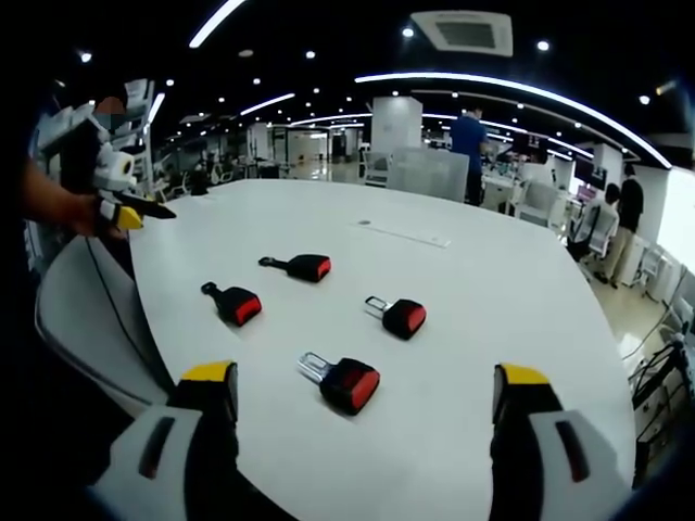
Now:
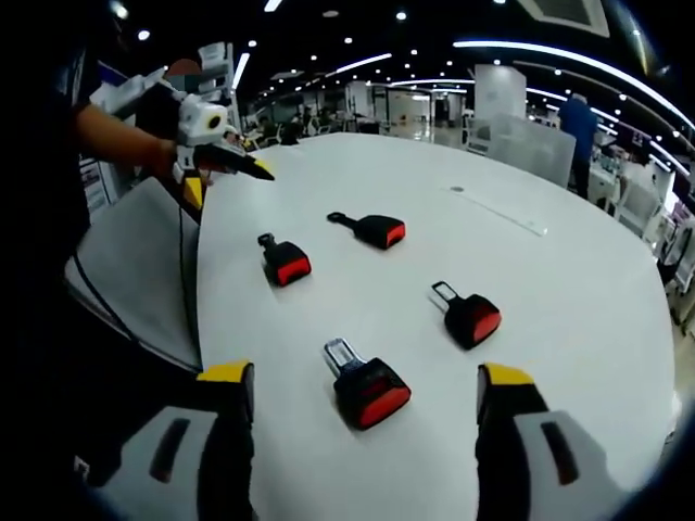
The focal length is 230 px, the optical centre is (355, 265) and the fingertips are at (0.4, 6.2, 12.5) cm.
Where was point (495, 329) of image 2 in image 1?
[424, 319]
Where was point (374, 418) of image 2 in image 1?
[361, 400]
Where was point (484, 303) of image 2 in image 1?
[409, 303]
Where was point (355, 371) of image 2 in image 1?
[333, 370]
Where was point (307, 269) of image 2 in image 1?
[259, 307]
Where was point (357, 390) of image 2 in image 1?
[340, 382]
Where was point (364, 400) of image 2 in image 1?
[347, 388]
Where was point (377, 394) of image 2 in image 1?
[355, 381]
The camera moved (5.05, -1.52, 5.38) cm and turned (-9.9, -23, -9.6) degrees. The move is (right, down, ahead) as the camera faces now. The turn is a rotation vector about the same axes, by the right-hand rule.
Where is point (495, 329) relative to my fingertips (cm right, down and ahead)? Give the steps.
In image 1: (424, 319)
Lens distortion: too large to triangulate
Depth by eye ≈ 20.2 cm
Right of the camera ≈ 14.7 cm
Down from the camera ≈ 6.7 cm
From the fingertips = (right, down, depth) - fingertips = (14.7, 6.7, 20.2) - (0.4, 6.2, 12.5) = (14.3, 0.5, 7.7) cm
Between the fingers? no
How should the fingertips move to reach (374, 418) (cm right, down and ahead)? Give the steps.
In image 1: (361, 400)
Lens distortion: too large to triangulate
Depth by eye ≈ 14.4 cm
Right of the camera ≈ 1.4 cm
Down from the camera ≈ 11.5 cm
From the fingertips = (right, down, depth) - fingertips = (1.4, 11.5, 14.4) - (0.4, 6.2, 12.5) = (1.0, 5.3, 1.9) cm
Between the fingers? no
